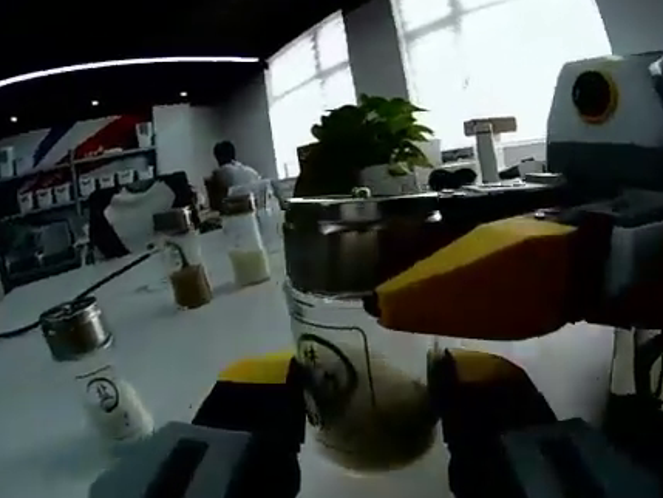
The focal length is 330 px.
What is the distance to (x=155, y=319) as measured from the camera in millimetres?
355

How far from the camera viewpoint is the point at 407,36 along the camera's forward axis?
2.335m

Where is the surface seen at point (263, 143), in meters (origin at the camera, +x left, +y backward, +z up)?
(0.997, -4.383, 1.472)

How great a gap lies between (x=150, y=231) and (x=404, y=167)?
928 mm

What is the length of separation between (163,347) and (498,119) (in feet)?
6.115

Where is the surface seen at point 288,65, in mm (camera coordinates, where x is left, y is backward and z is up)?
(620, -3658, 2302)

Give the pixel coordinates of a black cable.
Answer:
[11, 333]

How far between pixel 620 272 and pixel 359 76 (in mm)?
3206

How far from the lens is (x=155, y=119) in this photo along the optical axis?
430.4cm

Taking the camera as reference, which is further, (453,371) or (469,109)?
(469,109)

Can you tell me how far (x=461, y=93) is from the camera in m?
2.158

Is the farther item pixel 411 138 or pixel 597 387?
pixel 411 138

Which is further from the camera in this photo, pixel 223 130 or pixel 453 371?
pixel 223 130

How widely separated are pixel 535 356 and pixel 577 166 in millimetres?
118

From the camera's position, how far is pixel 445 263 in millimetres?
58

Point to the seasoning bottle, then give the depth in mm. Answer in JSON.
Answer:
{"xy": [353, 350], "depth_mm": 85}

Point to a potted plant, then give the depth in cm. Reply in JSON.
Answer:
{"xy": [373, 141], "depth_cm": 95.4}

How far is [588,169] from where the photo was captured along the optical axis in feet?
0.368

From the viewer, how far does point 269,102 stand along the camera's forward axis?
13.444 ft

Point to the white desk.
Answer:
(8, 443)

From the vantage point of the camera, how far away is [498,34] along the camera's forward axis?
1.758 m
